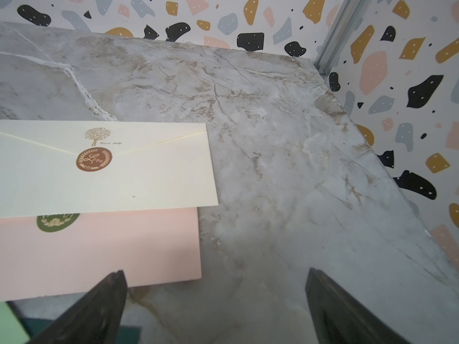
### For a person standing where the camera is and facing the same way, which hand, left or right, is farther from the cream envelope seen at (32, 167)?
right

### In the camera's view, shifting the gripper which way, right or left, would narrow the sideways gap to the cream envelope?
left

